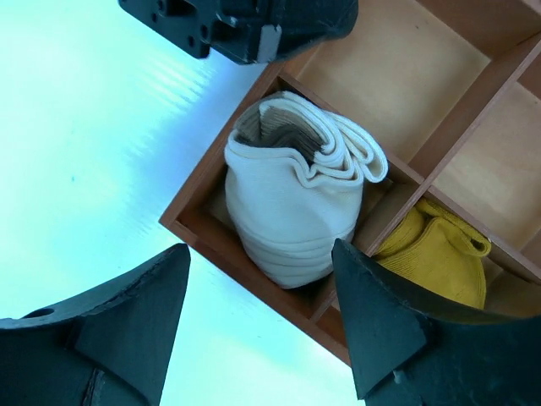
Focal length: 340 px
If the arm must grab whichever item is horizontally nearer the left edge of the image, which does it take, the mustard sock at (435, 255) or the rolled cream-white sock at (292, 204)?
the rolled cream-white sock
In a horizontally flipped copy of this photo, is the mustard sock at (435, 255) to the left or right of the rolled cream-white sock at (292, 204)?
left
